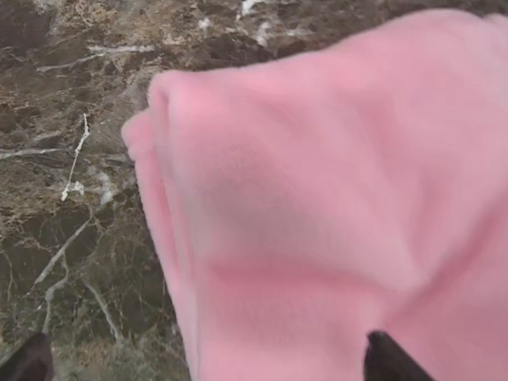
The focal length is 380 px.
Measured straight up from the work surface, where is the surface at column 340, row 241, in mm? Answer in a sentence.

It's 64 mm up.

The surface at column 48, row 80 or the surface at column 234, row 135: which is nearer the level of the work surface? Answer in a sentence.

The surface at column 48, row 80 is lower.

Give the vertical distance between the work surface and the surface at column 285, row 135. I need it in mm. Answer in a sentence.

Its height is 65 mm.

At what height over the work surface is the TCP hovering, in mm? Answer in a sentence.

The drop is 130 mm.

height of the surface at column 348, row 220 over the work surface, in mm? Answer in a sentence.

It's 65 mm up.

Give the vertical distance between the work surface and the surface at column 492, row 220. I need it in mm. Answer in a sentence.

Its height is 56 mm.

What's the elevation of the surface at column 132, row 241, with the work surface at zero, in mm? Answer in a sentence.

It's 0 mm up.

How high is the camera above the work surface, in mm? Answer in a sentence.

The camera is at 236 mm.

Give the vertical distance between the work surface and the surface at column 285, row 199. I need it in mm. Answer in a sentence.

Its height is 69 mm.

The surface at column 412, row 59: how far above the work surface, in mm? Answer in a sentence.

Its height is 54 mm.

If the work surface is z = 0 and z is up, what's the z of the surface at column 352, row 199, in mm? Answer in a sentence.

Its height is 64 mm.

